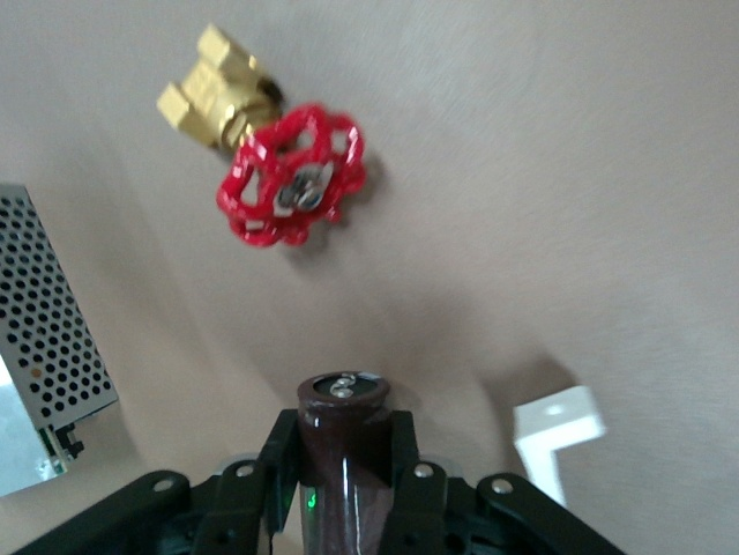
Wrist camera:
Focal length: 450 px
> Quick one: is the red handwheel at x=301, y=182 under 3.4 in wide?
Yes
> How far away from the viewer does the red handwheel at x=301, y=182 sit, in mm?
Approximately 134 mm
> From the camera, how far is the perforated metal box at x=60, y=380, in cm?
Approximately 18.4 cm
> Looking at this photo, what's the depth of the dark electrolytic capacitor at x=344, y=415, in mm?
Approximately 133 mm
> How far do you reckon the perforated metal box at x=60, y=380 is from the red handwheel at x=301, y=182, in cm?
Approximately 13.9 cm
